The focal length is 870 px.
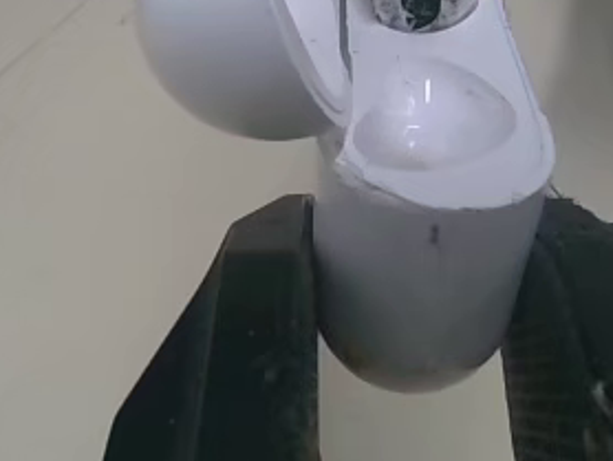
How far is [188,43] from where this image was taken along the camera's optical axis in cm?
6.7

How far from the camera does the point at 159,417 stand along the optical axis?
6.6 centimetres

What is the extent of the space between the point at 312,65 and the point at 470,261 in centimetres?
2.1

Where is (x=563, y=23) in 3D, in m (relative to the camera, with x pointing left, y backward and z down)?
(-0.094, -0.308, -0.076)

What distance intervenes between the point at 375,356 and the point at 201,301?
1.9 cm

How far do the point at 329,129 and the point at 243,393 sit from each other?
2.3cm

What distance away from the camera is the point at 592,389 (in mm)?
65

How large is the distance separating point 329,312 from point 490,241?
0.060ft

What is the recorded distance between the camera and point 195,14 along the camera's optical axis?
2.57 inches

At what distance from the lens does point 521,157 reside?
0.071 m

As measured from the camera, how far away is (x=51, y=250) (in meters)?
0.254

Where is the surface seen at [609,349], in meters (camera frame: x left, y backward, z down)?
(-0.023, -0.066, 0.009)

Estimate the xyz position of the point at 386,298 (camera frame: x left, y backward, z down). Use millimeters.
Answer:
(-7, -77, 6)

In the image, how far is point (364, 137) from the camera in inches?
2.83

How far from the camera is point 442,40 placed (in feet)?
0.256

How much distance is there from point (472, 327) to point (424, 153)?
0.018 m

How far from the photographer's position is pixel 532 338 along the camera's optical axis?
0.251 ft
